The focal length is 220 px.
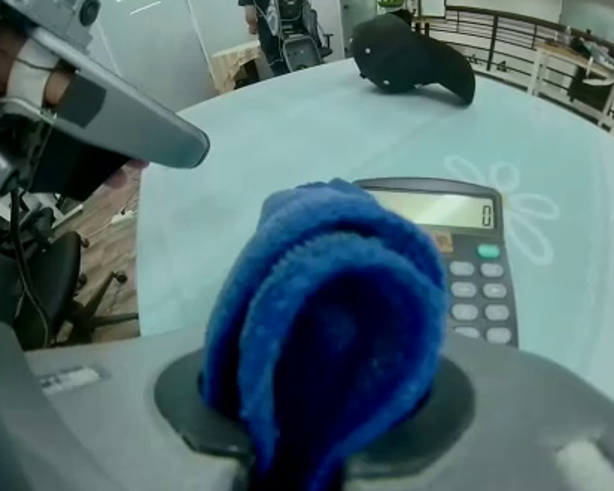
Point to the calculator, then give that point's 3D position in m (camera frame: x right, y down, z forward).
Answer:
(462, 244), at (0.098, 0.003, 0.125)

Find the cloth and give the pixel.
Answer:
(322, 327)

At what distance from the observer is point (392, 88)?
0.32 meters

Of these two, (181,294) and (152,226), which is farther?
(152,226)

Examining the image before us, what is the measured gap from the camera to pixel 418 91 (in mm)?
333

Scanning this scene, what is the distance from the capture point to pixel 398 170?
217mm

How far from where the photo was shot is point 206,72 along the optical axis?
2152 mm

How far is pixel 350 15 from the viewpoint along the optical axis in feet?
8.50

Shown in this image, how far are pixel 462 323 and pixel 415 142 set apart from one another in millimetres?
221

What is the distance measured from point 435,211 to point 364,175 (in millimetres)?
106

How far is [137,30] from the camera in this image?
1.43m

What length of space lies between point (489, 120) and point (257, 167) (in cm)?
36.1

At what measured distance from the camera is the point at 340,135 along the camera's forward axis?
0.904 ft

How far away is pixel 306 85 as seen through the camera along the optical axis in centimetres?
43.2

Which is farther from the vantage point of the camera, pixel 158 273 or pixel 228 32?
pixel 228 32

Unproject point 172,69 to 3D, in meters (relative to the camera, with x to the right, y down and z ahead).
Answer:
(-1.685, -2.008, 1.942)

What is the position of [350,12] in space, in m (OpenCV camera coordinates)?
(0.741, -3.984, 2.546)

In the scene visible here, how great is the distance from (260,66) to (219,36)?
2.281 ft

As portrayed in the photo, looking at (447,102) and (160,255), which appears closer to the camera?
(160,255)
